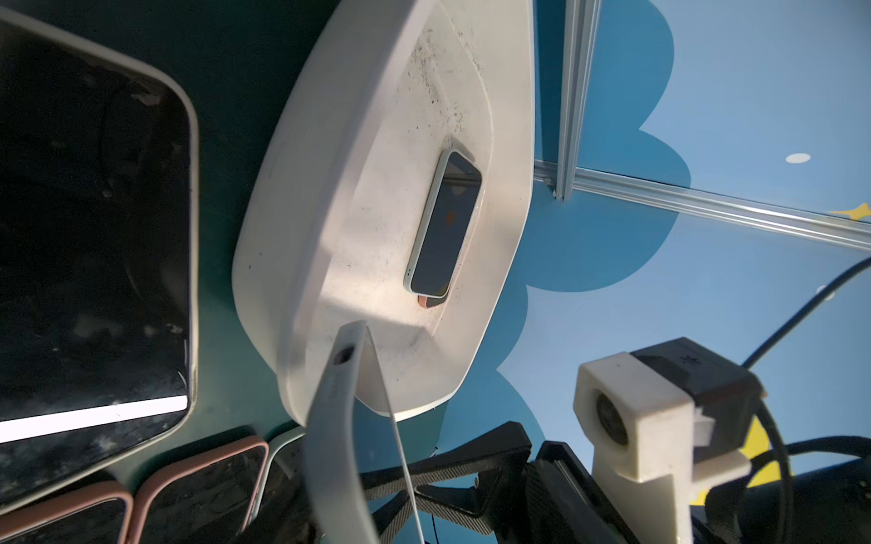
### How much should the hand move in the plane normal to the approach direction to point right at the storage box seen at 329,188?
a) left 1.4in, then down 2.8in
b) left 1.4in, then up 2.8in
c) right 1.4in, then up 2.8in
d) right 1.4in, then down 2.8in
b)

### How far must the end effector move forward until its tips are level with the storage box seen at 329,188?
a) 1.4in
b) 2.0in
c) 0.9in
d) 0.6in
b)

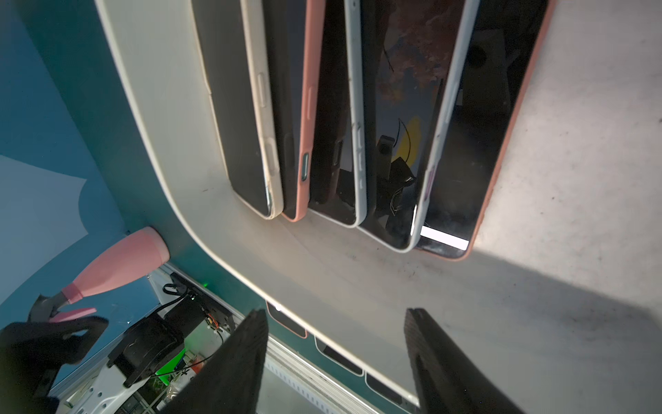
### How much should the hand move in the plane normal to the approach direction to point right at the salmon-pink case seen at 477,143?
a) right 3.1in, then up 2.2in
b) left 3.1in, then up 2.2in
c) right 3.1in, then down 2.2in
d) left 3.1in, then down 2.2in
a)

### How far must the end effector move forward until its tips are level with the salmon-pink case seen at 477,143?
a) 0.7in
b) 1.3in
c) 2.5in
c)

